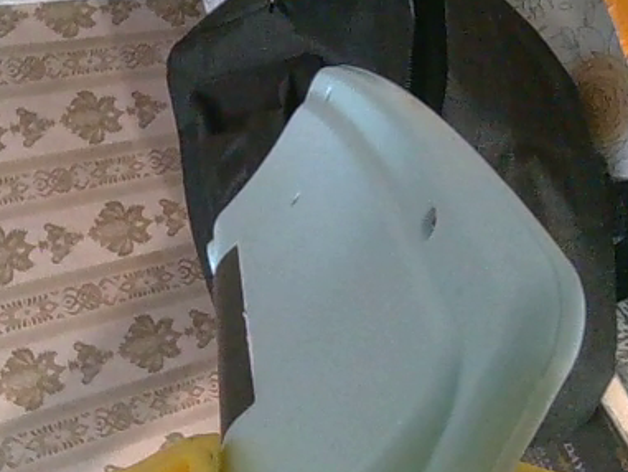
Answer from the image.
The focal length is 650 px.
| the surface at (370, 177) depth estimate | 0.092 m |
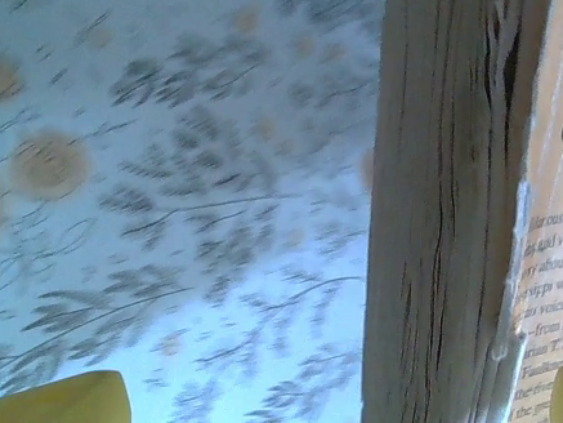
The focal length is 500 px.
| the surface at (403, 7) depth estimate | 0.095 m |
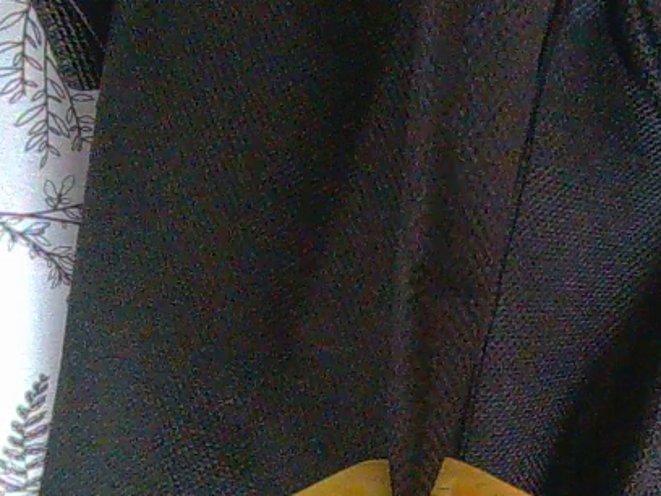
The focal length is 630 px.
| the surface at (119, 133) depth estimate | 0.134 m |
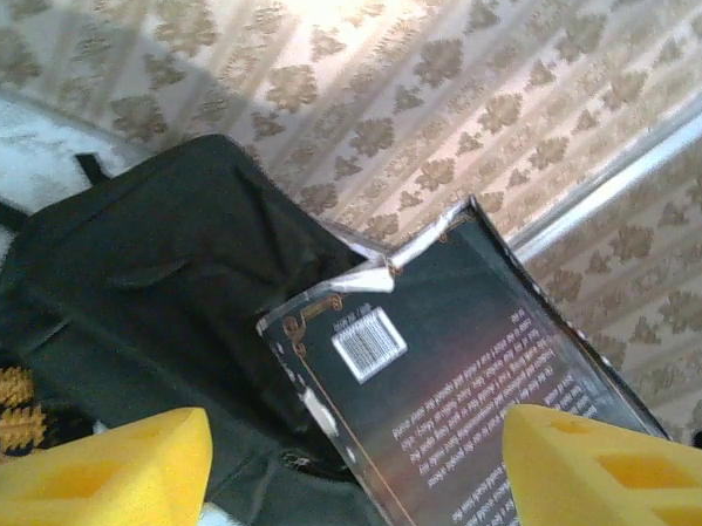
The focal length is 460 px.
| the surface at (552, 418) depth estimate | 0.082 m |
